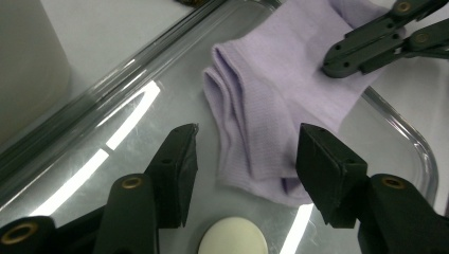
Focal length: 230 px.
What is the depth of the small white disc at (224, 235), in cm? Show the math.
True size ~ 3.0 cm
Edge pixels: (203, 235), (263, 235)
Apparent size = 263 - 203 = 60 px
Distance = focal length * true size / apparent size = 230 * 3.0 / 60 = 11.5 cm
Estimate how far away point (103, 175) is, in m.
0.105
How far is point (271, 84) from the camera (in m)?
0.119
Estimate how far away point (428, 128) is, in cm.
18.2
